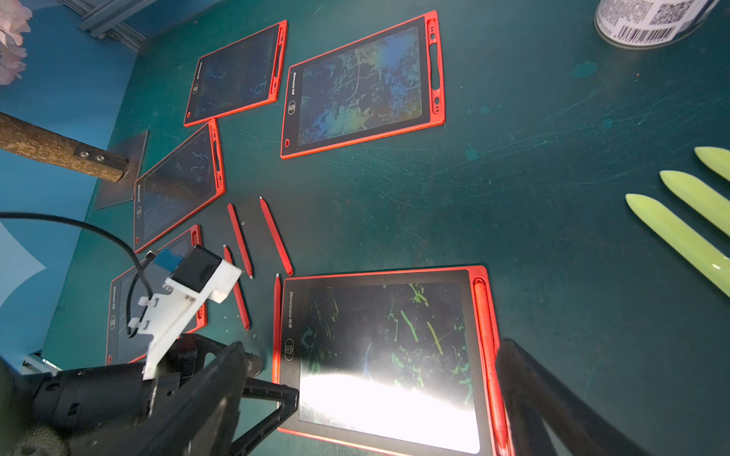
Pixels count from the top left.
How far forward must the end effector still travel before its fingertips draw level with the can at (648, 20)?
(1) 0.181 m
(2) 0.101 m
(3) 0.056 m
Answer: 1
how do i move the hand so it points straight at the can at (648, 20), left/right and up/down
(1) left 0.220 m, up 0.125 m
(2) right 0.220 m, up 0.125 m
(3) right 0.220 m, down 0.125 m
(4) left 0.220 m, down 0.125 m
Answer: 2
